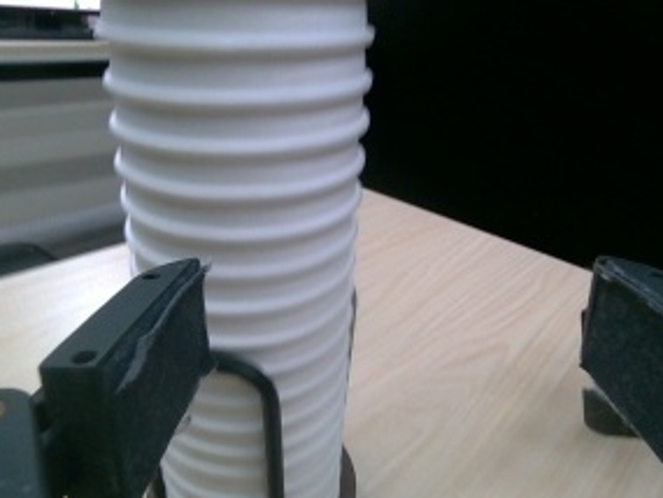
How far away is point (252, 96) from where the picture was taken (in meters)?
0.14

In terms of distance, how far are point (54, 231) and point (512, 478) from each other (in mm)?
1619

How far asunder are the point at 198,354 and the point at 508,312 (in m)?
0.40

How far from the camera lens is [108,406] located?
0.215 feet

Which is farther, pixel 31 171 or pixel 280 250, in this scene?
pixel 31 171

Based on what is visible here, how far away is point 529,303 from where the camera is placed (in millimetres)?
465

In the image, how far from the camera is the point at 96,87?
1.53m

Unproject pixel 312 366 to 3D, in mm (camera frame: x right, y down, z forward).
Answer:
(-7, 46, 197)

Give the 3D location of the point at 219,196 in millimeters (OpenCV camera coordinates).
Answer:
(-33, -15, 150)

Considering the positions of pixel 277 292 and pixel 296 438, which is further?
pixel 296 438

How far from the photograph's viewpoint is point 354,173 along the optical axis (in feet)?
0.57

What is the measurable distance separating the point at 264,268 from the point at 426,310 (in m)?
0.30

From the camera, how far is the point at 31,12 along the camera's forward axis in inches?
61.79

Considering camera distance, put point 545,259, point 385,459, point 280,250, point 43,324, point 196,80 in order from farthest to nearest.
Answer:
point 545,259 → point 43,324 → point 385,459 → point 280,250 → point 196,80

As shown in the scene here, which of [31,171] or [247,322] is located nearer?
[247,322]

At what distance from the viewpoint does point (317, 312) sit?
0.19m

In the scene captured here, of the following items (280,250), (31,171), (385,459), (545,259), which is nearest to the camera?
(280,250)

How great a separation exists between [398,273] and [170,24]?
1.307 feet

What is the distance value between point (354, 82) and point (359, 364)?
0.26 metres

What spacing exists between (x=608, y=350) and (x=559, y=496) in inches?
9.28

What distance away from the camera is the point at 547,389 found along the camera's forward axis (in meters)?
0.36

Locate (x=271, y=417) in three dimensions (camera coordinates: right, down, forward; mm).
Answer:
(-22, 61, 181)

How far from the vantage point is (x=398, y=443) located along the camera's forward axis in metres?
0.31
